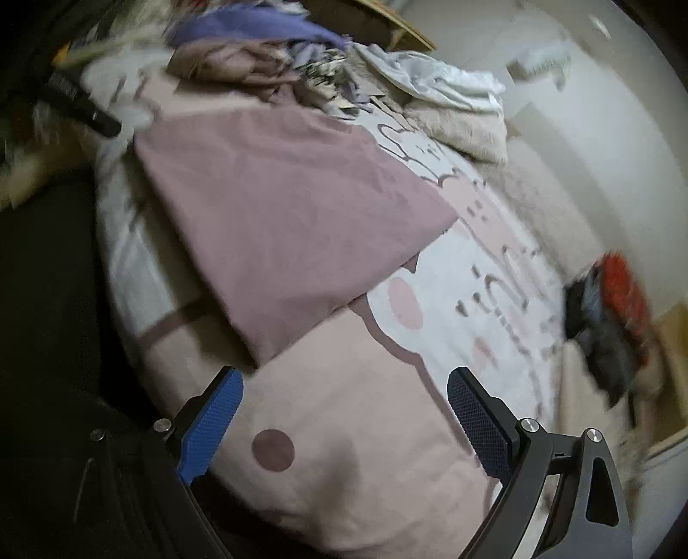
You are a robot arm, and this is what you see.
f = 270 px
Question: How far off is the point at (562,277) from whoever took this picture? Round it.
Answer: Approx. 65 cm

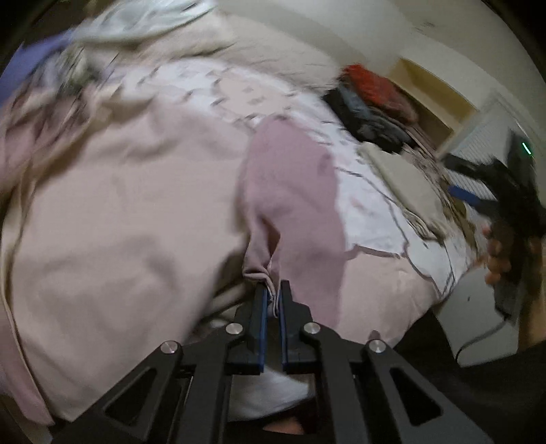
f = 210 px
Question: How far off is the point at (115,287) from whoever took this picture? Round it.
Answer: Approx. 10 cm

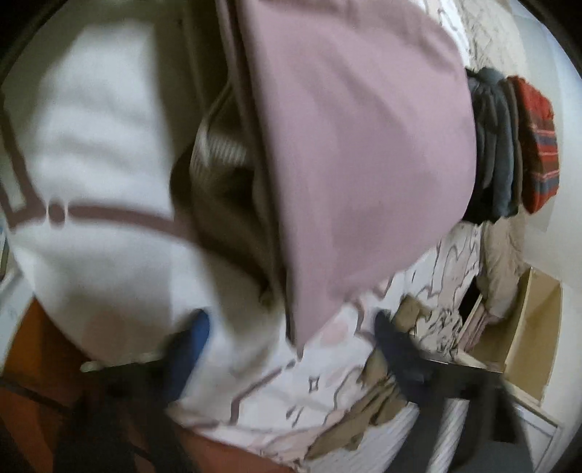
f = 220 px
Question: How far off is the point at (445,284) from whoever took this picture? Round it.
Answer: Approx. 53 cm

